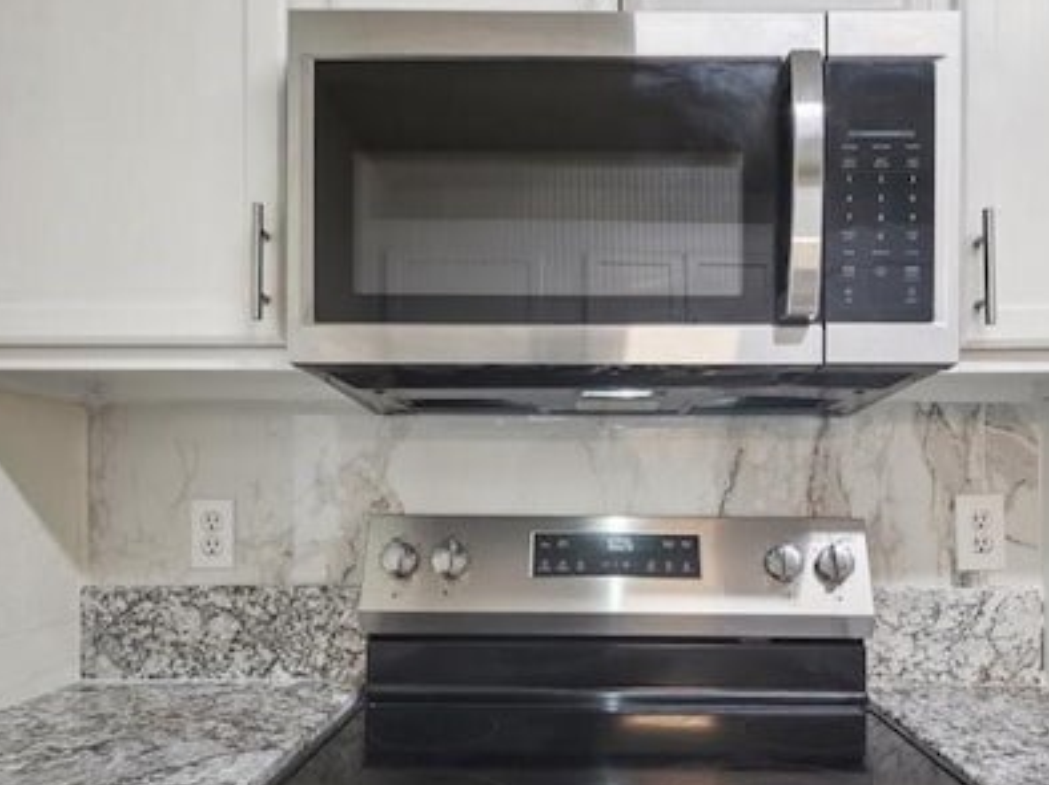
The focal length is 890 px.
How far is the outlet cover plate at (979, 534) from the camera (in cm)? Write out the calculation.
Opposite edges: (978, 493), (980, 573)
Actual size ≈ 12.7 cm
Apparent size = √((980 - 978)² + (573 - 493)²) = 80 px
Depth = focal length × actual size / apparent size = 890 × 12.7 / 80 = 141.3 cm
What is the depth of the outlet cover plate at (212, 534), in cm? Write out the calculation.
Opposite edges: (212, 499), (212, 570)
Actual size ≈ 11.4 cm
Apparent size = 570 - 499 = 71 px
Depth = focal length × actual size / apparent size = 890 × 11.4 / 71 = 142.9 cm
